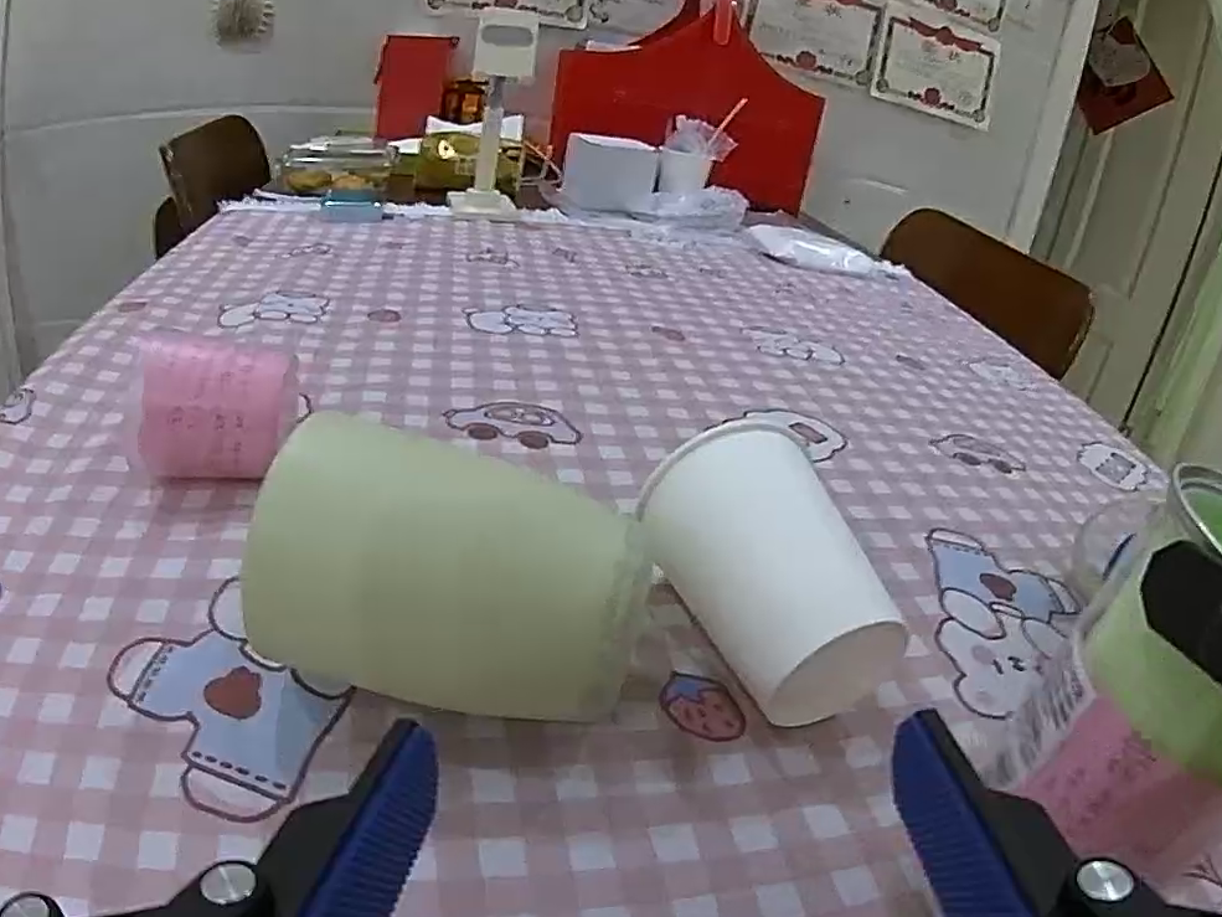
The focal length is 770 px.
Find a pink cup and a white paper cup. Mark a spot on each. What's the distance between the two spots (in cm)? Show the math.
Pink cup: pixel (217, 407), depth: about 26.8 cm
White paper cup: pixel (748, 535), depth: about 24.6 cm
Difference in the image plane: about 21.3 cm
Depth difference = 26.8 - 24.6 = 2.2 cm
Total distance = sqrt(difference in the image plane^2 + depth difference^2) = sqrt(21.3^2 + 2.2^2) = 21.4 cm
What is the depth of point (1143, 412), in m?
2.045
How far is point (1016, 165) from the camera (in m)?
1.398
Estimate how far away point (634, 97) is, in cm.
100.8
